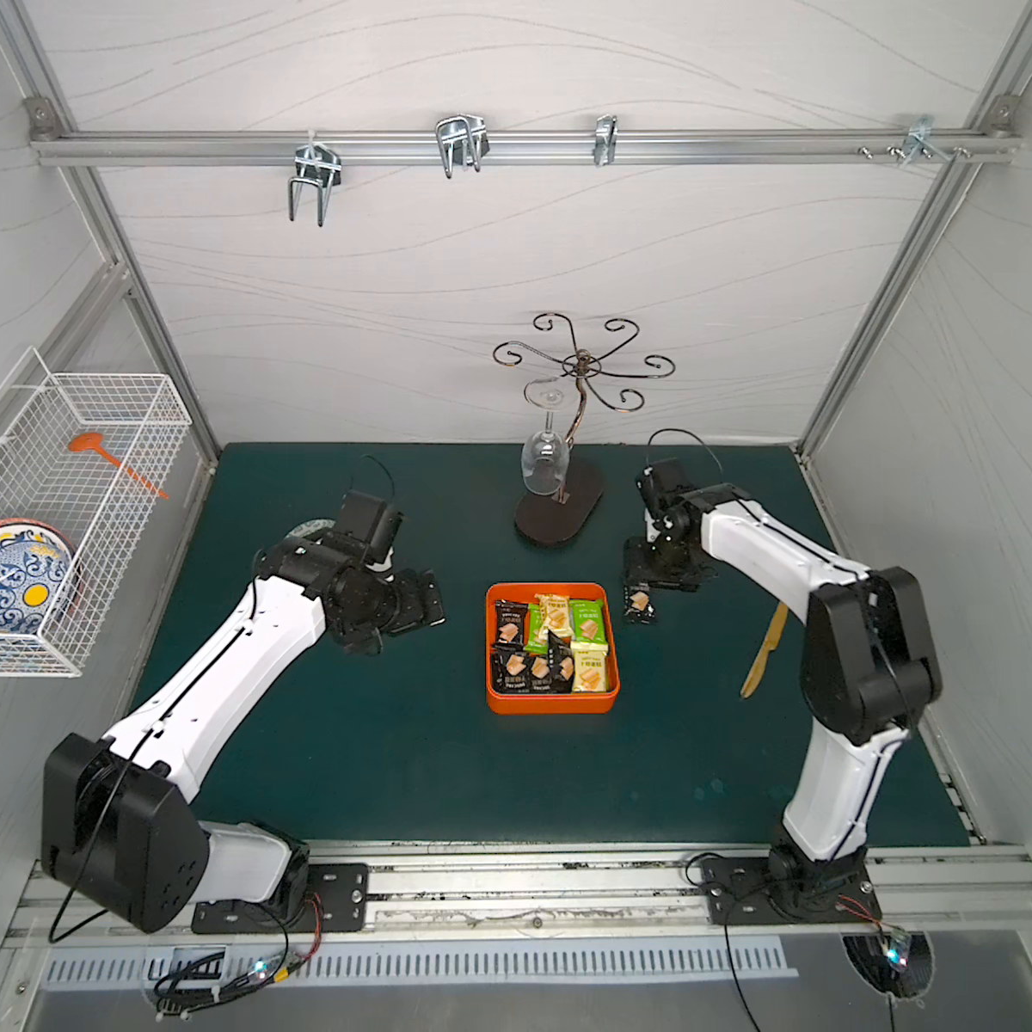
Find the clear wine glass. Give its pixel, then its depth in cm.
(543, 464), 94.1 cm
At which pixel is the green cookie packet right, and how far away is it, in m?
(586, 617), 0.967 m
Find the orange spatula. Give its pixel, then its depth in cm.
(90, 442), 79.2 cm
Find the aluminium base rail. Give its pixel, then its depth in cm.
(421, 895), 76.2 cm
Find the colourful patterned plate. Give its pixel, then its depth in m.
(37, 586), 0.635 m
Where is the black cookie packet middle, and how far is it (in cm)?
(560, 648), 92.1 cm
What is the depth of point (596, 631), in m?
0.951
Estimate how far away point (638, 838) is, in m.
0.802
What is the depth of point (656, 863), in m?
0.786
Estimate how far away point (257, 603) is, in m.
0.518
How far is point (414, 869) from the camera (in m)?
0.779
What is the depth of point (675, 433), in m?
0.800
